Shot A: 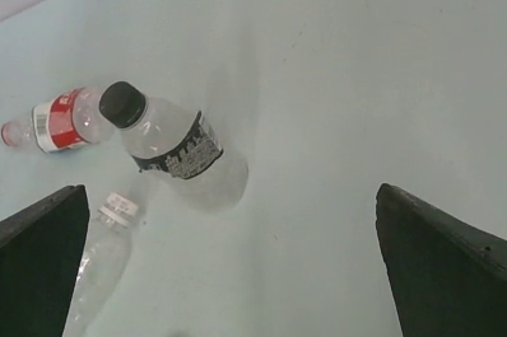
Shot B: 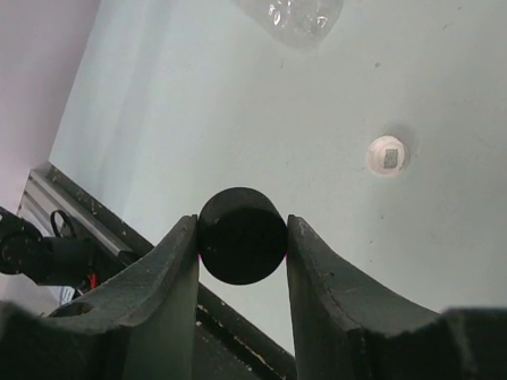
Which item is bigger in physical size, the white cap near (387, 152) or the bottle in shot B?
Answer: bottle
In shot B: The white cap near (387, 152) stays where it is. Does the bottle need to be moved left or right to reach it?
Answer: right
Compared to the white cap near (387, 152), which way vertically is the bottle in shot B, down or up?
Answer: up
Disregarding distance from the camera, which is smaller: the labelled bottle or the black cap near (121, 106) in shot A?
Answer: black cap
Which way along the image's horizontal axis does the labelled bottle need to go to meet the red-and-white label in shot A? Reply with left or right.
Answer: left
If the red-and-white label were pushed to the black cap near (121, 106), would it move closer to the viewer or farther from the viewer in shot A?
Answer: closer
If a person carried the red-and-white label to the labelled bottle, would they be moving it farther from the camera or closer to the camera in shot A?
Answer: closer
